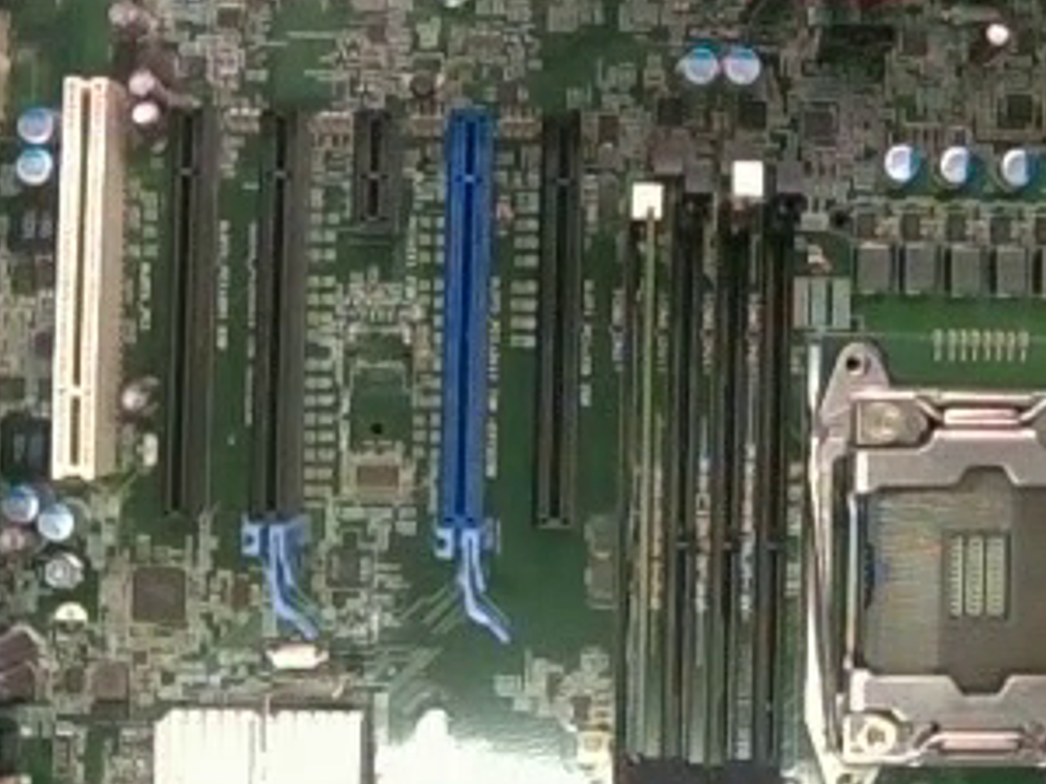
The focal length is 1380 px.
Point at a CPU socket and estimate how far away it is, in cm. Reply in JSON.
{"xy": [977, 610], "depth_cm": 31.2}
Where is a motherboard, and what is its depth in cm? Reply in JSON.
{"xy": [442, 292], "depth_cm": 30.3}
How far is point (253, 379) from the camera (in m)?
0.31
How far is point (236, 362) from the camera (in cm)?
31.0
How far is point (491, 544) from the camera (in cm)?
30.8
